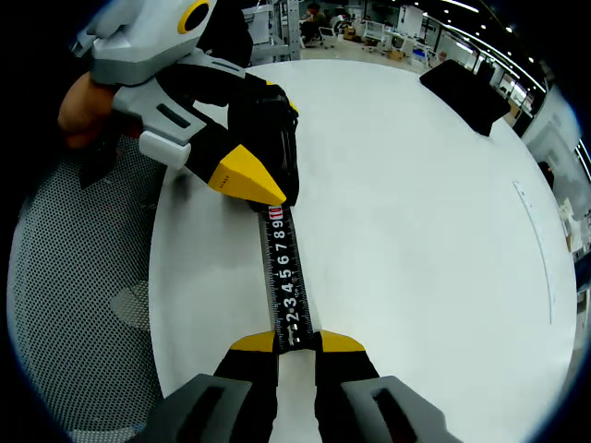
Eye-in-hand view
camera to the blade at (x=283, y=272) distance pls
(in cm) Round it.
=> I'd estimate 12 centimetres.
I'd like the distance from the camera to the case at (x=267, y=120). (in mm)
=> About 108 millimetres.
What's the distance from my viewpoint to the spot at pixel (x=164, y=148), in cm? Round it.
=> Roughly 8 centimetres from the viewpoint.
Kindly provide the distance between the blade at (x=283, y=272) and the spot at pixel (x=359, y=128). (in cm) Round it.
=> Close to 20 centimetres.
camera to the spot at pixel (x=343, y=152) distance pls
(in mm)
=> Approximately 193 millimetres.
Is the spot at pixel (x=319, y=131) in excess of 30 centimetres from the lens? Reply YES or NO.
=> NO
